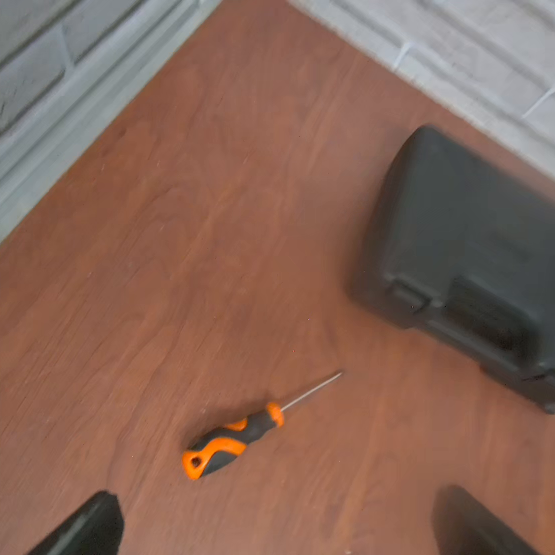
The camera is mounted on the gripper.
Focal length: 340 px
distance, fingertips to the small orange-and-black rubber-handled screwdriver - 16 cm
forward end effector travel left to the black tool case seen at column 480, row 263 - 23 cm
the black tool case seen at column 480, row 263 sideways distance from gripper - right by 18 cm
